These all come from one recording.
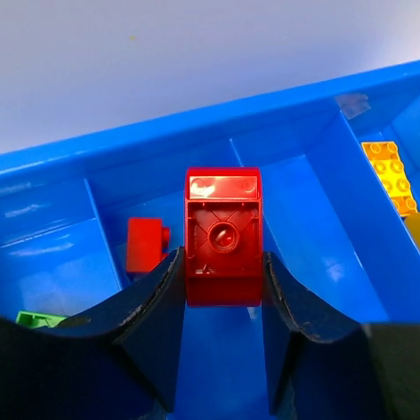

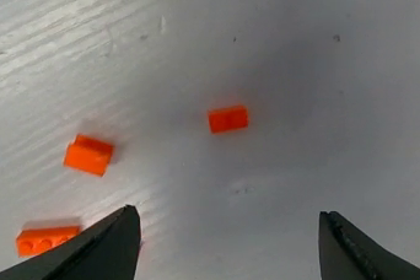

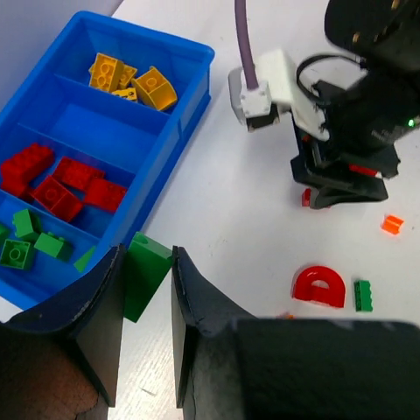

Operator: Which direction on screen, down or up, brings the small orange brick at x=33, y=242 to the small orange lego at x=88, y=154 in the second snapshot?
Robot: Up
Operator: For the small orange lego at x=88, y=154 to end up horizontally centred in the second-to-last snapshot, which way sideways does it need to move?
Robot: Right
